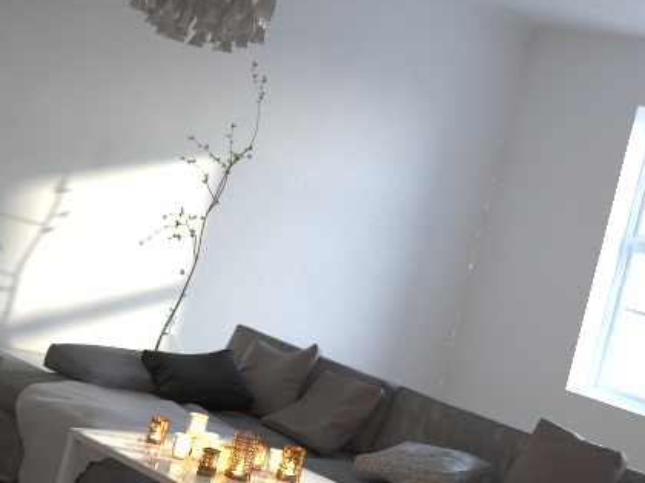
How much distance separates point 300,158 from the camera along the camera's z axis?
290 inches

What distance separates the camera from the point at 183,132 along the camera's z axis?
22.4ft

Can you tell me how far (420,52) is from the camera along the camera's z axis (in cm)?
783

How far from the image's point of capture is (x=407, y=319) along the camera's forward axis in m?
8.20

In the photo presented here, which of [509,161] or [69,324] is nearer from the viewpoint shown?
[69,324]

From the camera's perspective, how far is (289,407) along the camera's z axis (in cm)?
587

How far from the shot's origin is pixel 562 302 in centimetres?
796

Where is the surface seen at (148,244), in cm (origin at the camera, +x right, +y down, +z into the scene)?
(-85, 1, 681)

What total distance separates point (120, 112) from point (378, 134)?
68.2 inches

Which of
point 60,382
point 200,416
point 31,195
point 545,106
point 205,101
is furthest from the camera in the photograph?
point 545,106

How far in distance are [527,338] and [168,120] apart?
267 centimetres

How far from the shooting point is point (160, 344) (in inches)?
257

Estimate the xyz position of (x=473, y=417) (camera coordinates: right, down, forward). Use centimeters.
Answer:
(61, 71, 546)

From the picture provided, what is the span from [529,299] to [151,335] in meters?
2.42

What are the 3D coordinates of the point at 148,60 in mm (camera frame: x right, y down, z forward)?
(-825, -865, 6604)

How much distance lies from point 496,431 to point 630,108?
10.2 ft

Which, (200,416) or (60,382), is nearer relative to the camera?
(200,416)

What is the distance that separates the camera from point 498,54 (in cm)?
830

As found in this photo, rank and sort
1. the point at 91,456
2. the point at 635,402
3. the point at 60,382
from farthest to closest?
the point at 635,402
the point at 60,382
the point at 91,456

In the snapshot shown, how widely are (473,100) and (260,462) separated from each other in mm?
4186

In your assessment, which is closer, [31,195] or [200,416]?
[200,416]

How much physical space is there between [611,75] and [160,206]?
9.43ft

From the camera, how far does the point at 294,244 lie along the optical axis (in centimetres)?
746
